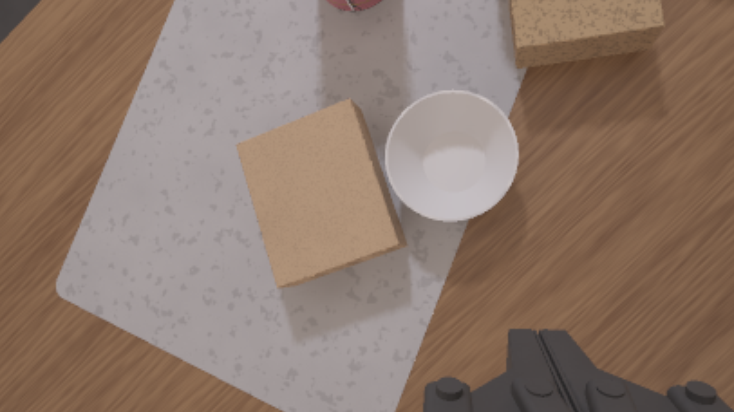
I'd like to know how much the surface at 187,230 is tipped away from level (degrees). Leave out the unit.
0
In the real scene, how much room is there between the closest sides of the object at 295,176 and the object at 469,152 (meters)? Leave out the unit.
0.008
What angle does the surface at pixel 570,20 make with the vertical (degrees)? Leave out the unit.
90
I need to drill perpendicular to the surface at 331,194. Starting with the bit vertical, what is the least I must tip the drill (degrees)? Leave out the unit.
0
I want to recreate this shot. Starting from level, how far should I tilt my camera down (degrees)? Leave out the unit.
75
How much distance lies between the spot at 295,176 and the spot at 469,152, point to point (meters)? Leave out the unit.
0.137
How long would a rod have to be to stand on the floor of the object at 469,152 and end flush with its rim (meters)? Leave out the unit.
0.030
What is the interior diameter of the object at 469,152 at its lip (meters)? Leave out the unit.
0.095
